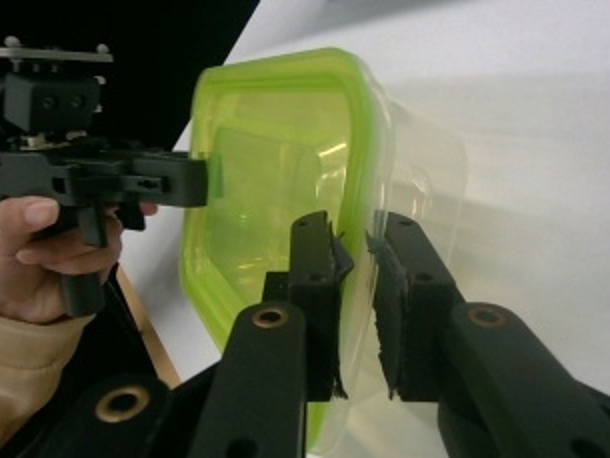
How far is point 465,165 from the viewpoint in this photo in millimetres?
179

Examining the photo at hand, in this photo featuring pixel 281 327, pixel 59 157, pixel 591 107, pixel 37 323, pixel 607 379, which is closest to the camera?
pixel 281 327

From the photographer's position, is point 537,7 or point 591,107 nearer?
point 591,107

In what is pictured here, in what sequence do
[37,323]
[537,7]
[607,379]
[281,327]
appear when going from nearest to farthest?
1. [281,327]
2. [607,379]
3. [537,7]
4. [37,323]

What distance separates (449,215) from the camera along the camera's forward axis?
0.17 meters

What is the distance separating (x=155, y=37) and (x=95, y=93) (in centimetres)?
85.6

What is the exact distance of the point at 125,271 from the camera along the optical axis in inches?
17.40

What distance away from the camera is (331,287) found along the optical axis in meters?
0.08

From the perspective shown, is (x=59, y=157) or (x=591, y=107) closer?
(x=591, y=107)

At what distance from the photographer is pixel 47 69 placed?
0.27 metres

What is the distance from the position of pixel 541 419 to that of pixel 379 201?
0.06 metres

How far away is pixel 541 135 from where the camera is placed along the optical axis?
0.16 m

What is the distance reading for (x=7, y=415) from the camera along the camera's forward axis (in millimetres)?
342

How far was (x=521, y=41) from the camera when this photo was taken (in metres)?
0.18

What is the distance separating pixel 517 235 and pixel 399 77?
0.12 m

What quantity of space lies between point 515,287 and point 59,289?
0.31m

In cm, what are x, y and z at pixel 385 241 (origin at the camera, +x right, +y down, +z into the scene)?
(1.7, 0.3, 9.4)

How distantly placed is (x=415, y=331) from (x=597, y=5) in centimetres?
16.5

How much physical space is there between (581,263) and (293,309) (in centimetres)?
10.3

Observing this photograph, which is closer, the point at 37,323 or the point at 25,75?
the point at 25,75

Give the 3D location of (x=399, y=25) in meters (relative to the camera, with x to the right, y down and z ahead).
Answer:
(0.057, -0.123, 0.258)

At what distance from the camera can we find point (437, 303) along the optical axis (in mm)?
73

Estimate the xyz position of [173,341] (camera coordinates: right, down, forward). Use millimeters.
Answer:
(-91, 77, 304)
